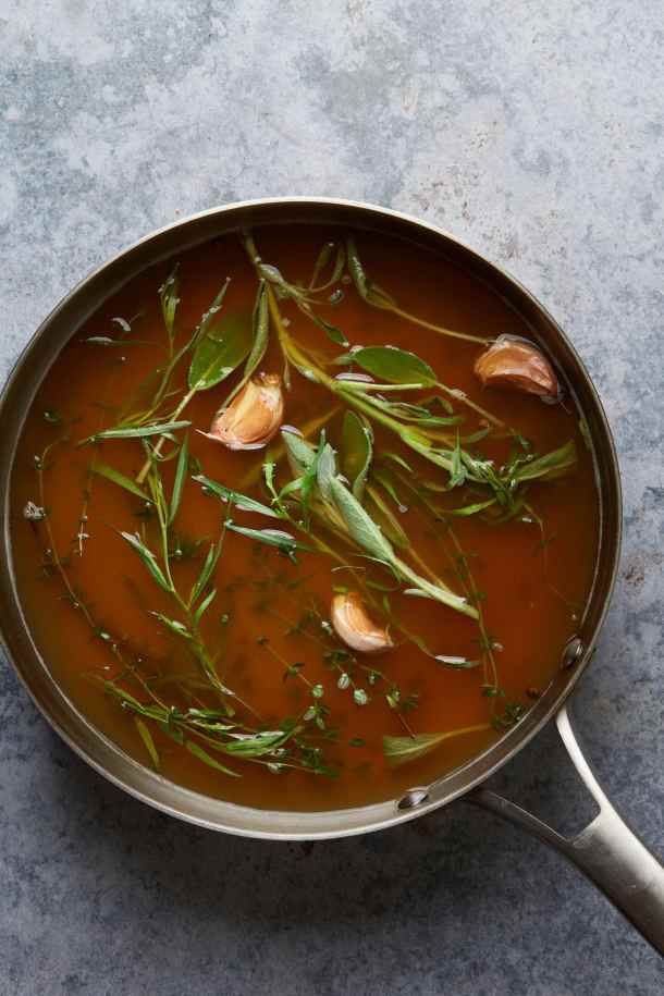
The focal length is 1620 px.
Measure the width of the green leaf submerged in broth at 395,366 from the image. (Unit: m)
~0.013 metres
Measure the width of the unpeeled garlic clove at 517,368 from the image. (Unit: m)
~0.019 metres
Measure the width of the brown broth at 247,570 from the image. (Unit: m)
~0.226 metres
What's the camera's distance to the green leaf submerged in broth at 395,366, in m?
~0.615 metres
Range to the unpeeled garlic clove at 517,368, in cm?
~61.2 centimetres
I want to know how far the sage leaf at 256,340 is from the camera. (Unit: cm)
~61.9 centimetres
